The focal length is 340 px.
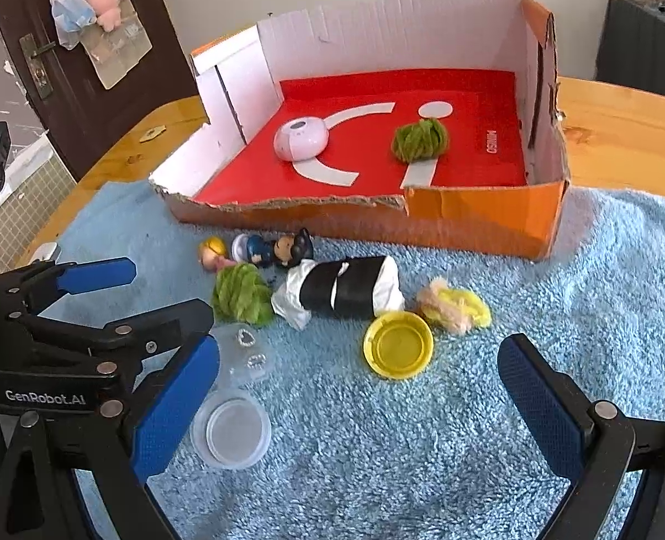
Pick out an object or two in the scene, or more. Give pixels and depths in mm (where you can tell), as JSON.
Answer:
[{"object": "green yarn ball", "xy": [420, 140], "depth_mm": 218}, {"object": "dark-haired doll", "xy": [276, 249], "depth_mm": 194}, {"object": "pink oval gadget", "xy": [302, 140], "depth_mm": 256}, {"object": "yellow lid", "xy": [397, 345], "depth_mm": 151}, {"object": "yellow-pink tuft", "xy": [453, 310], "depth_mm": 143}, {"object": "clear cup", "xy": [246, 350]}]

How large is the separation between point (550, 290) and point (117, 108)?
1.521 m

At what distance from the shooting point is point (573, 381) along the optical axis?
71 millimetres

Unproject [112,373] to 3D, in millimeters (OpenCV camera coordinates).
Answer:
(-70, 34, 88)

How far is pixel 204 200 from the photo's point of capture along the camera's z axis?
0.267 m

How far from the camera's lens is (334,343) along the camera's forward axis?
0.547 feet

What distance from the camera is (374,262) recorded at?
16.8cm

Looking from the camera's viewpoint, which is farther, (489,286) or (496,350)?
(489,286)

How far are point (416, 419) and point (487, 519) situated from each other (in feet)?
0.183

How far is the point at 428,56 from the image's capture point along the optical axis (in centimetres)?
26.9

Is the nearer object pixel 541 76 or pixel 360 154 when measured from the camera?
pixel 541 76

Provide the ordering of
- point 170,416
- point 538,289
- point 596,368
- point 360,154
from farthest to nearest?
point 360,154 > point 538,289 > point 596,368 > point 170,416

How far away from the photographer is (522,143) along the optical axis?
0.715ft

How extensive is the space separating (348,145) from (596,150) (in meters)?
0.216

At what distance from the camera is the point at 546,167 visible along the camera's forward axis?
163 millimetres

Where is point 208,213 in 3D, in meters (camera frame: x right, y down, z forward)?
(-0.085, -0.037, 0.219)

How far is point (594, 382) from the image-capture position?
0.372ft

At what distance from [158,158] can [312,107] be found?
218mm
